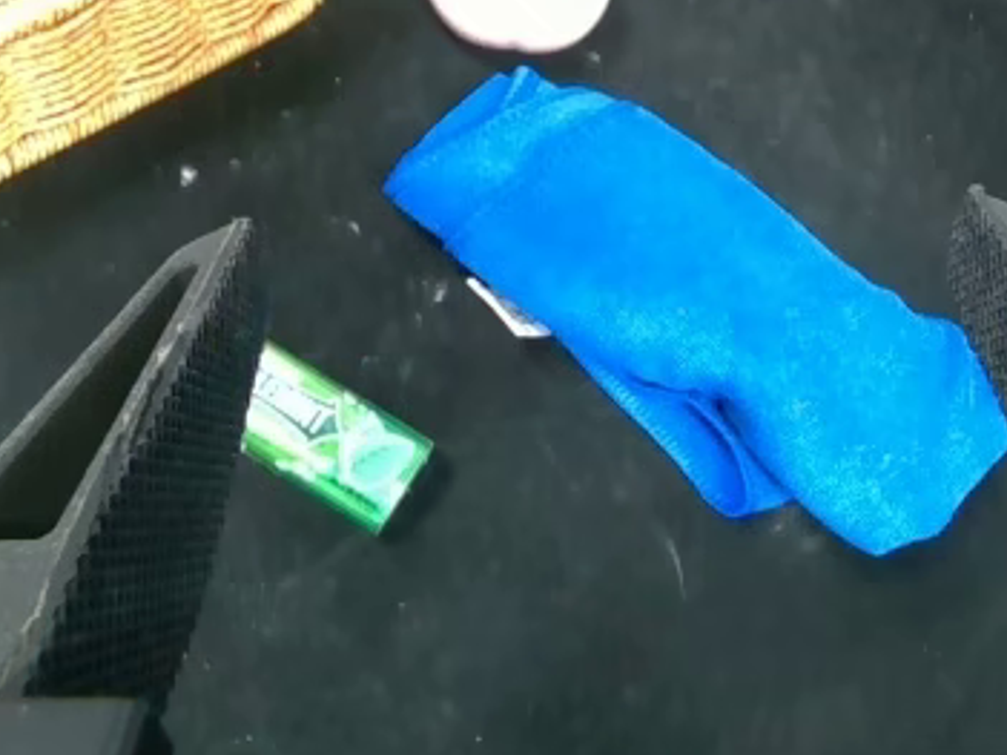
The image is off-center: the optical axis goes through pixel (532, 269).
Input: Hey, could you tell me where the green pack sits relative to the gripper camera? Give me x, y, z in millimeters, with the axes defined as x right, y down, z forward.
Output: -59, 47, 265
